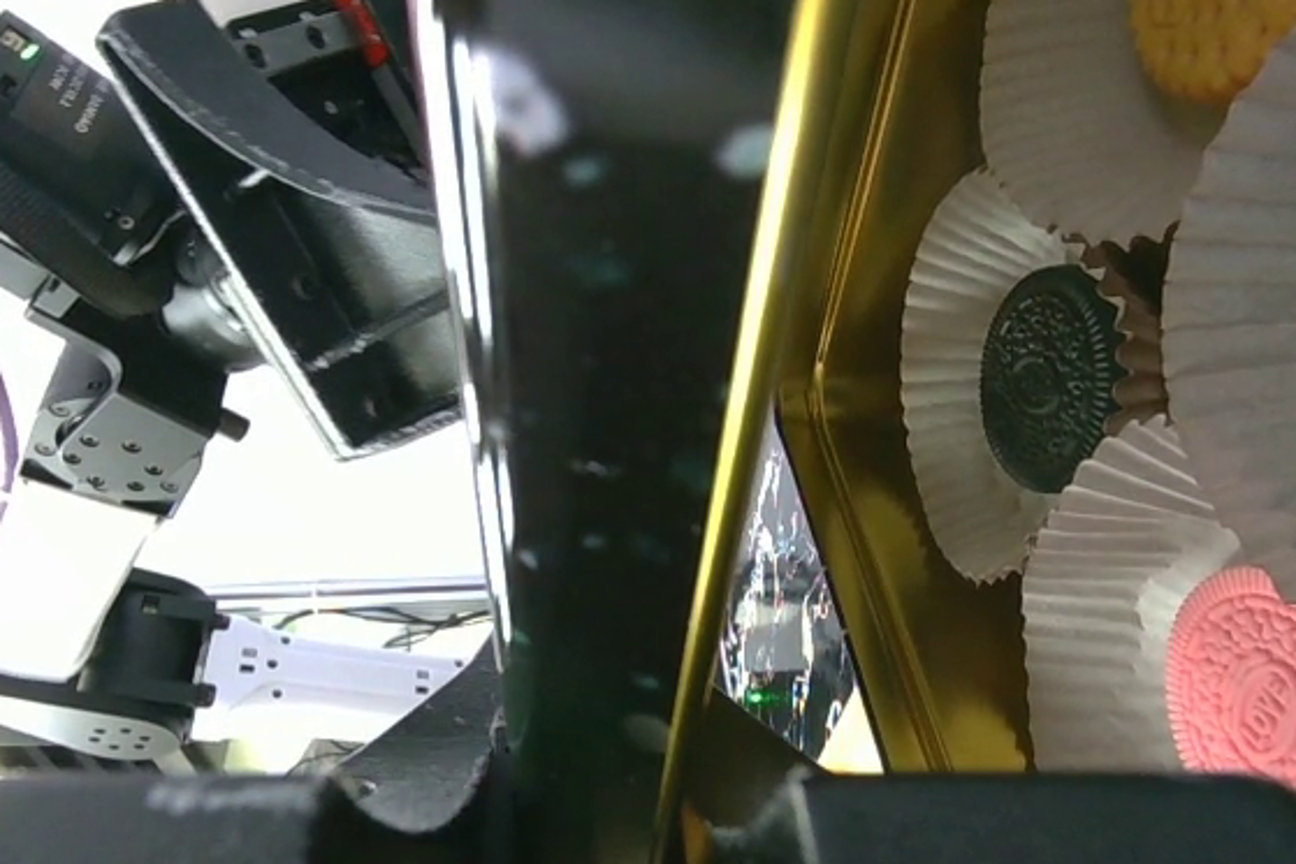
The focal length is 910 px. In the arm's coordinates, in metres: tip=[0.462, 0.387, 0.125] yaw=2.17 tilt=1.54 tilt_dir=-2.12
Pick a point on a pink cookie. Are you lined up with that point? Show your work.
Pink cookie: at (1246, 654)
Where the gripper would land, going straight down: (1170, 603)
Error right in the picture ≈ 0.017 m
Error up in the picture ≈ -0.010 m
Picture right, in the arm's axes = (cos(yaw), sin(yaw)) = (cos(2.17), sin(2.17)) = (-0.564, 0.826)
Picture up, in the arm's axes = (-sin(yaw), cos(yaw)) = (-0.826, -0.564)
Move = error right × picture right + error up × picture up = 0.017 × (-0.564, 0.826) + (-0.010) × (-0.826, -0.564) = (-0.001, 0.020) m
Target = tip + move = (0.462, 0.387) + (-0.001, 0.020) = (0.461, 0.407) m
Distance to move = √((-0.001)² + 0.020²) = 0.02002 m
Lined up (within 0.02 m)? 0.02002 ≥ 0.02, so no
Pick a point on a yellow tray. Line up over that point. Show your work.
Yellow tray: at (937, 638)
Where the gripper would land, going straight down: (1170, 603)
Error right in the picture ≈ -0.045 m
Error up in the picture ≈ -0.001 m
Picture right, in the arm's axes = (cos(yaw), sin(yaw)) = (cos(2.17), sin(2.17)) = (-0.564, 0.826)
Picture up, in the arm's axes = (-sin(yaw), cos(yaw)) = (-0.826, -0.564)
Move = error right × picture right + error up × picture up = -0.045 × (-0.564, 0.826) + (-0.001) × (-0.826, -0.564) = (0.026, -0.037) m
Target = tip + move = (0.462, 0.387) + (0.026, -0.037) = (0.488, 0.350) m
Distance to move = √(0.026² + (-0.037)²) = 0.045 m
Lined up before moving (within 0.02 m)? 0.045 ≥ 0.02, so no
